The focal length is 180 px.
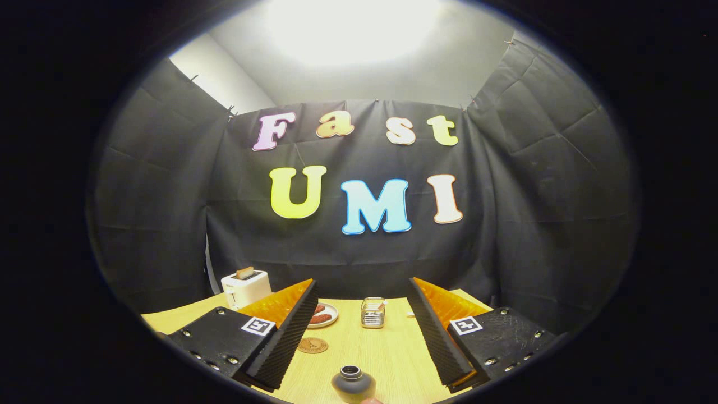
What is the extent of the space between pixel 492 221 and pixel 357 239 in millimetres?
689

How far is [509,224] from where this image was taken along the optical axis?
65.5 cm

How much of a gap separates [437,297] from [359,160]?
88.0 centimetres

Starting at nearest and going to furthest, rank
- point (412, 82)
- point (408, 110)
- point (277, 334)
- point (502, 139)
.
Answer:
point (277, 334) < point (502, 139) < point (408, 110) < point (412, 82)

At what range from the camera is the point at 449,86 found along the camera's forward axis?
1.39m

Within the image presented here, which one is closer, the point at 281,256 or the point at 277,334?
the point at 277,334

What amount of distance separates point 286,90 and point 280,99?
8.00 inches

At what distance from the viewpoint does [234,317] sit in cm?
6.0

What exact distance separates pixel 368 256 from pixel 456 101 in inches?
81.29

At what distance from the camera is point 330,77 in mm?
1542

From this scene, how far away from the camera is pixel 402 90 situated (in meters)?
1.60

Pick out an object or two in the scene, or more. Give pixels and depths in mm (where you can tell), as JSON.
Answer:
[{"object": "white toaster", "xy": [245, 287], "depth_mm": 493}, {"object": "clear glass cup", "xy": [373, 312]}, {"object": "small dark grey bottle", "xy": [351, 384]}, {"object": "light wooden table", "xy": [392, 353]}, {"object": "round brown coaster", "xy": [312, 345]}, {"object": "plate", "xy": [331, 312], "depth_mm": 563}]

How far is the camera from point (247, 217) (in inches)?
35.68

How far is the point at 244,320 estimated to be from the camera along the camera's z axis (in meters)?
0.06

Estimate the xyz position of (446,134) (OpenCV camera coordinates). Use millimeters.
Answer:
(475, -499, 907)

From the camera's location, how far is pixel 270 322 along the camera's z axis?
0.217 feet

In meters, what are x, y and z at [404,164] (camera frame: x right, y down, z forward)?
(0.205, -0.259, 0.889)

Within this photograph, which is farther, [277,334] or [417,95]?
[417,95]
